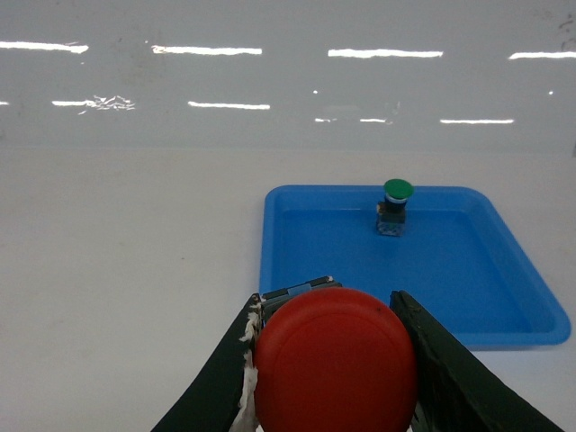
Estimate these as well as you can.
distance from the surface at (x=82, y=18) to the surface at (x=16, y=267) is roughly 42.0 cm
Measured point to point, the surface at (x=69, y=375) and the surface at (x=115, y=311) are 7.6 cm apart.
In the depth comparison of the surface at (x=82, y=18) and the surface at (x=115, y=311), the closer one is the surface at (x=115, y=311).
Measured point to point, the surface at (x=449, y=241) and the surface at (x=175, y=191) are 41.8 cm apart.
The camera is separated from the surface at (x=75, y=399) by 34.5 cm.
Measured from the camera, the surface at (x=69, y=375) is 36.1 cm away.
Out of the surface at (x=175, y=191) and the surface at (x=16, y=267), the one further from the camera is the surface at (x=175, y=191).
